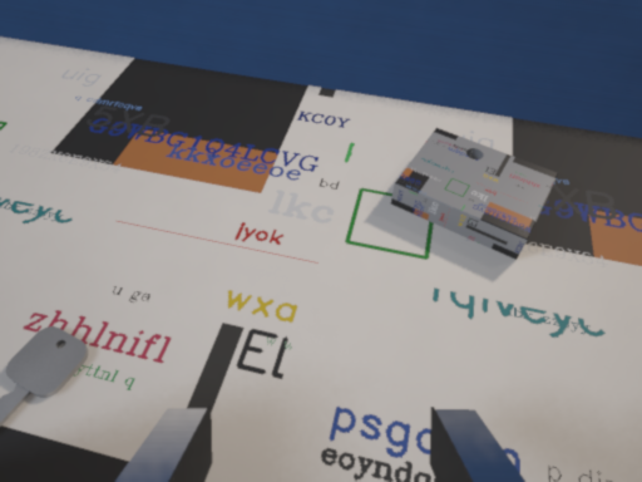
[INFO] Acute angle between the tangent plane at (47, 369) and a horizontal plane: 0 degrees
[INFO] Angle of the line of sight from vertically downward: 39 degrees
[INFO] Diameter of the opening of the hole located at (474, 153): 0.009m
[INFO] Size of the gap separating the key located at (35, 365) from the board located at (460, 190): 0.163m
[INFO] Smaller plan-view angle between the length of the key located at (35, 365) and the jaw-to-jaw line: 63 degrees
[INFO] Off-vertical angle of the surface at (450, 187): 90 degrees
